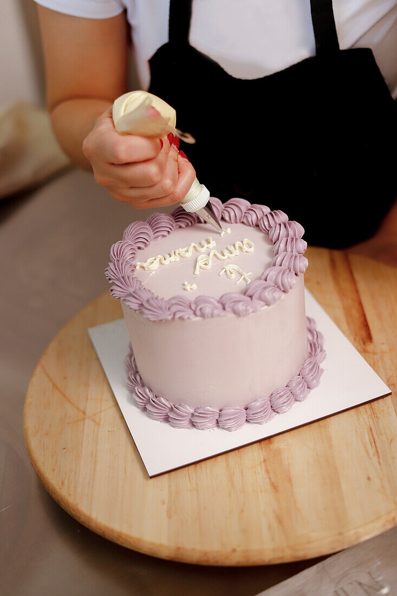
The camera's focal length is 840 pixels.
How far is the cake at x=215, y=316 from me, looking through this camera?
Roughly 0.623 m.
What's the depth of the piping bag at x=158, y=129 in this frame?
Roughly 0.588 m.
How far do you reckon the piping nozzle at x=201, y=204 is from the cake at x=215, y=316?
Roughly 0.101 m.
